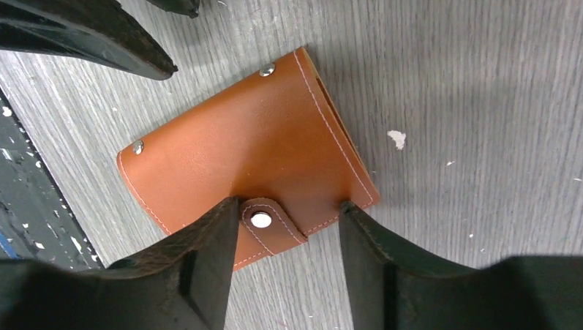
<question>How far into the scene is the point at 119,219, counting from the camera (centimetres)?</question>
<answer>19.0</answer>
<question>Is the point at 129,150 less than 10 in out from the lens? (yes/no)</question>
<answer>yes</answer>
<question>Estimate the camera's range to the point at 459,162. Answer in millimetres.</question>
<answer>143</answer>
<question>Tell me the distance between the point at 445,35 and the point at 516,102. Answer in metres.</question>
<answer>0.042</answer>
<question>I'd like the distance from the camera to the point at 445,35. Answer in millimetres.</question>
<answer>121</answer>
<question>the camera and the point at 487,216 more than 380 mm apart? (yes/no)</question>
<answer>no</answer>
